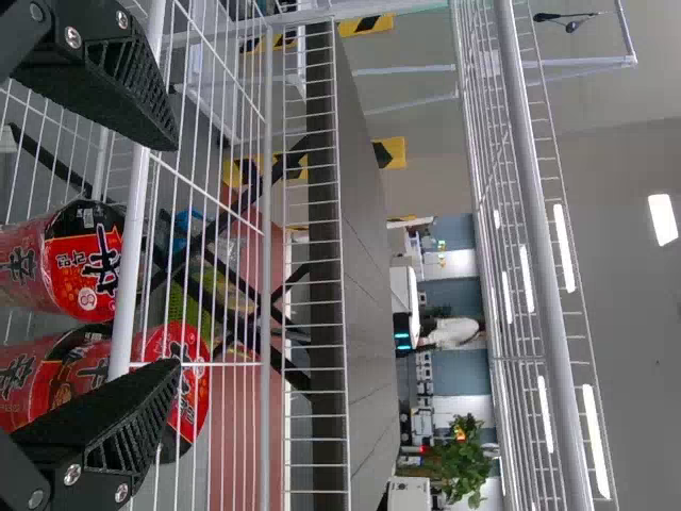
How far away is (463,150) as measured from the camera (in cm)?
161.1

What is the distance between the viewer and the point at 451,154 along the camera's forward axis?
1657 millimetres

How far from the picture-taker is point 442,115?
165.8cm

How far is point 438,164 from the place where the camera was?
1.735m

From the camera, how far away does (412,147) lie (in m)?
1.664
